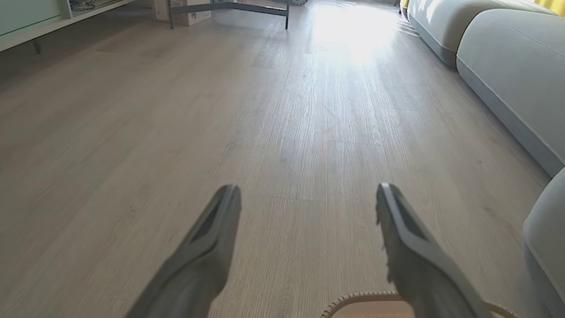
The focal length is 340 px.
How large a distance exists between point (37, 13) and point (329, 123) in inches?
46.57

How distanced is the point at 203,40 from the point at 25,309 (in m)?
1.645

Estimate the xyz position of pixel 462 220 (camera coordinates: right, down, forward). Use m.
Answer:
(0.442, 0.152, 0.804)

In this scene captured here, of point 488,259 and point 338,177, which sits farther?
point 338,177

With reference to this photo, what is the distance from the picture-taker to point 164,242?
732 mm

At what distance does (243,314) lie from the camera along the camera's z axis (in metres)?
0.599

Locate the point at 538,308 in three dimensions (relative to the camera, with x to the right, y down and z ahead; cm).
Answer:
(48.7, 28.8, 60.0)

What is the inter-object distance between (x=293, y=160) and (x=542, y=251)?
0.635m

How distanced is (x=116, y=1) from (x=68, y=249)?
1542 millimetres

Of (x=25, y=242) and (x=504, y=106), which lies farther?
(x=504, y=106)

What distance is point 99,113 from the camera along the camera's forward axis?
1.195 metres

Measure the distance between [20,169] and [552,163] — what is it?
1445 millimetres

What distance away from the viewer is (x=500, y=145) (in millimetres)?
1119

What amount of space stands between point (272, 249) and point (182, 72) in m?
1.082

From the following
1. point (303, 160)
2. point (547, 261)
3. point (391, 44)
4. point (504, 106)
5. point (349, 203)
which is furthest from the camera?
point (391, 44)

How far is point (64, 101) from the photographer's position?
4.107 ft

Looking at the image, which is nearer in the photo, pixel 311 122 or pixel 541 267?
pixel 541 267

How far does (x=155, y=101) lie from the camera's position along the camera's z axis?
127.8 centimetres

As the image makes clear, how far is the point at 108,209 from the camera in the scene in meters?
0.813

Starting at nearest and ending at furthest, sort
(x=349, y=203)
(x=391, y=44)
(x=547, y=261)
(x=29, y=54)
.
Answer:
(x=547, y=261) → (x=349, y=203) → (x=29, y=54) → (x=391, y=44)

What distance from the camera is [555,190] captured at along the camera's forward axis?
0.544m

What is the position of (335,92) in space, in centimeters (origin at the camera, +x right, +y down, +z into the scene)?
(22.6, -28.6, 144.0)

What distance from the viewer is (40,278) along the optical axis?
658mm
